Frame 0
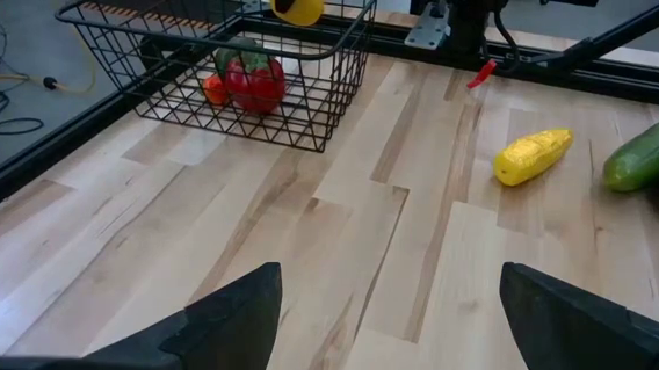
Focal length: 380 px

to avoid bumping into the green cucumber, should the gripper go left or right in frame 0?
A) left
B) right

A

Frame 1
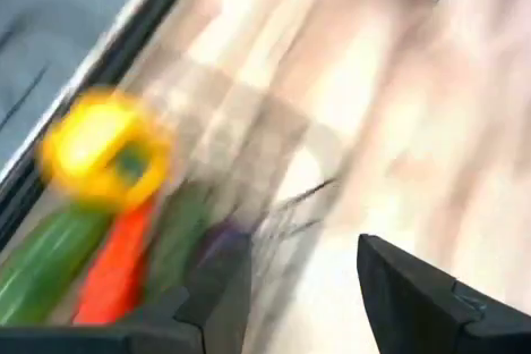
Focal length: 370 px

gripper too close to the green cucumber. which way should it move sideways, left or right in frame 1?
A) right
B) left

A

